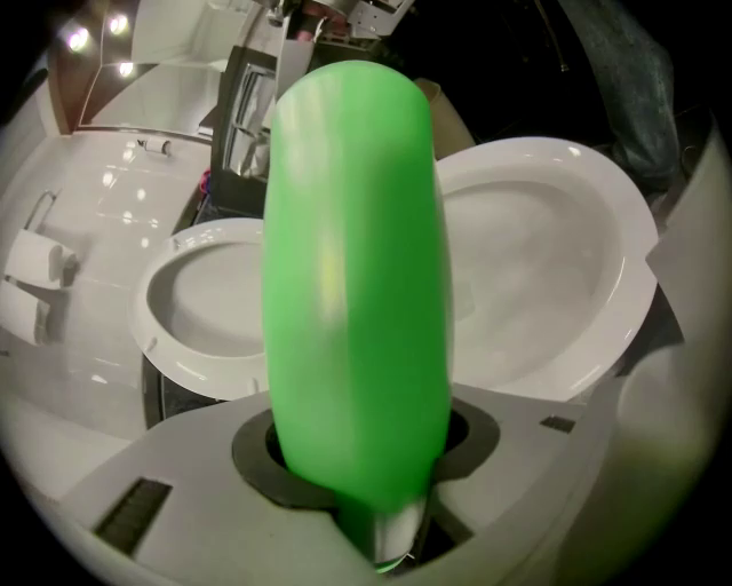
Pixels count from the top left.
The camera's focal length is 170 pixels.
Query: Pixel column 223, row 171 vs pixel column 247, row 418: is the first one nearer the camera? Return a boolean.
Result: False
Query: How much extra distance from the camera does pixel column 243, row 214 have compared with pixel column 233, row 238 in millimetres?
Result: 267
Query: How far away does pixel column 214, row 359 sit from the point where this was shot in millimetres?
Result: 217
Query: Pixel column 211, row 301 — depth in millimetres?
Result: 276
Query: How far is pixel column 214, row 359 located from pixel column 214, row 283 in millimetres?
Result: 155
Query: What's the depth to pixel column 214, row 283 in millimetres?
Result: 285
